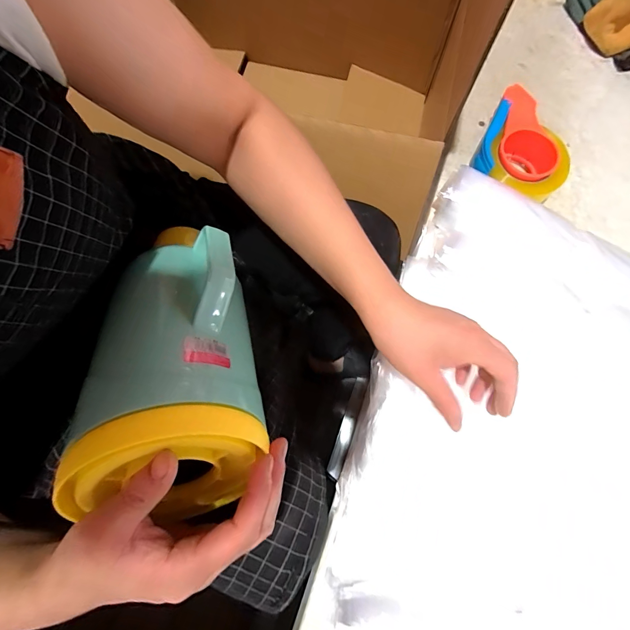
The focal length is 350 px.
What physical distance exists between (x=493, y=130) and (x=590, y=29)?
338mm

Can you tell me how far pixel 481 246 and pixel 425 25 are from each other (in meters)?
0.57

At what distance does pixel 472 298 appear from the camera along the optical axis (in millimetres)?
403

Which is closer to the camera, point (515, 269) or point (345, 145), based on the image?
point (515, 269)

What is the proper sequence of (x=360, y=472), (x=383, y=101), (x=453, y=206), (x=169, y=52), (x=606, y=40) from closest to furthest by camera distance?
(x=169, y=52) < (x=360, y=472) < (x=453, y=206) < (x=606, y=40) < (x=383, y=101)

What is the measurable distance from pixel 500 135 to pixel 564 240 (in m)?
0.17

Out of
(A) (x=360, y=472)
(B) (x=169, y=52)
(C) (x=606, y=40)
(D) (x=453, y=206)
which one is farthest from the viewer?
(C) (x=606, y=40)

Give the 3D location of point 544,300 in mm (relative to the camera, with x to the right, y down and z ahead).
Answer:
(263, -18, 376)

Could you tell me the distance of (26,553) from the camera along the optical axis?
0.27m

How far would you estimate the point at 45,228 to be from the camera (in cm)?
23.1

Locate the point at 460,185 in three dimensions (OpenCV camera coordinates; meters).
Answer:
(0.189, -0.168, 0.423)

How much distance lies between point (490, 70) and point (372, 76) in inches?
15.50

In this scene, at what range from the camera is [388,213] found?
47.7cm

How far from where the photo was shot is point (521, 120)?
43.1 centimetres

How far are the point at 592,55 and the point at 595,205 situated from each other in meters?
0.30

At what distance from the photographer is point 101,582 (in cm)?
23.6

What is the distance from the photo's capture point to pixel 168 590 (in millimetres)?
227

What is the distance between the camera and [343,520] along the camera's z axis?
387 mm

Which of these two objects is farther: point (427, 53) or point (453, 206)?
point (427, 53)

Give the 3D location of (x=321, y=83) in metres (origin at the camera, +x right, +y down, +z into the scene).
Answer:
(0.021, -0.627, 0.888)

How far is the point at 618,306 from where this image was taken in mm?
360

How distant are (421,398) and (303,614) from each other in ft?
0.78

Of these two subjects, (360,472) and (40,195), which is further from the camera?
(360,472)
